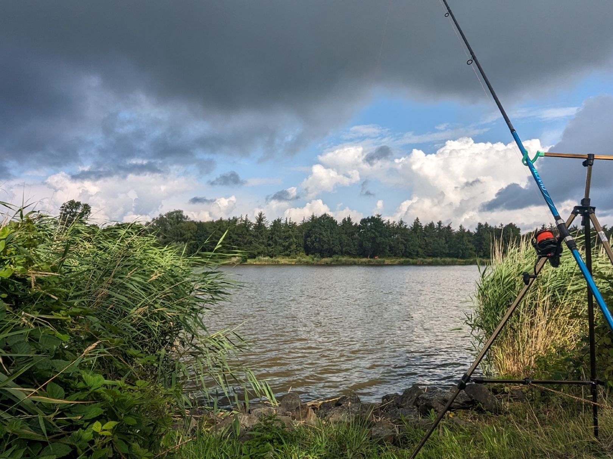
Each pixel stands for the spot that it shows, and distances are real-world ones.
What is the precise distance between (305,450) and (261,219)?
73.9 metres

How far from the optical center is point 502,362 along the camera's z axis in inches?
284

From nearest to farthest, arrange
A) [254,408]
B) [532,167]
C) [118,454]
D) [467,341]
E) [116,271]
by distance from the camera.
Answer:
[118,454] → [532,167] → [116,271] → [254,408] → [467,341]

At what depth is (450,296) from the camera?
960 inches

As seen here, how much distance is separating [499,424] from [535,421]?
360mm

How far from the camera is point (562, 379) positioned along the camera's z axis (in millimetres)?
5043

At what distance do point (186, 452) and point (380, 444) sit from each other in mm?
2111

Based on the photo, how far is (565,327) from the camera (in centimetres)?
711

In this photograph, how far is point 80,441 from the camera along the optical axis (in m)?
1.95

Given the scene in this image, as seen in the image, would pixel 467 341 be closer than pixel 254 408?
No

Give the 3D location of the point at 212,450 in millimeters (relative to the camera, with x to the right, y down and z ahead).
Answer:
(-826, 1942, 3719)

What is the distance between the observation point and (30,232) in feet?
8.82

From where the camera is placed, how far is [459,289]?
28.6m

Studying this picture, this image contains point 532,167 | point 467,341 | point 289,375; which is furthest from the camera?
point 467,341

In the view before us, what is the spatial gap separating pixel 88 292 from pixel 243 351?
207cm

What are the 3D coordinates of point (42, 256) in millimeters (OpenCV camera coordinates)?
(-2284, 236, 3668)

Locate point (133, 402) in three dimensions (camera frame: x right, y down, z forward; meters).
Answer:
(-0.87, 0.86, 2.12)

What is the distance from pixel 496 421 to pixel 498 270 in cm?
362

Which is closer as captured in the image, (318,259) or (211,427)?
(211,427)

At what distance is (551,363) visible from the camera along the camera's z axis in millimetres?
5957

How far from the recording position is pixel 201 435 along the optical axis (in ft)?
13.5

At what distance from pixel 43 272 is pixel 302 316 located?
1474cm

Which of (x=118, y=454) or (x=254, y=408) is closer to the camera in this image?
(x=118, y=454)
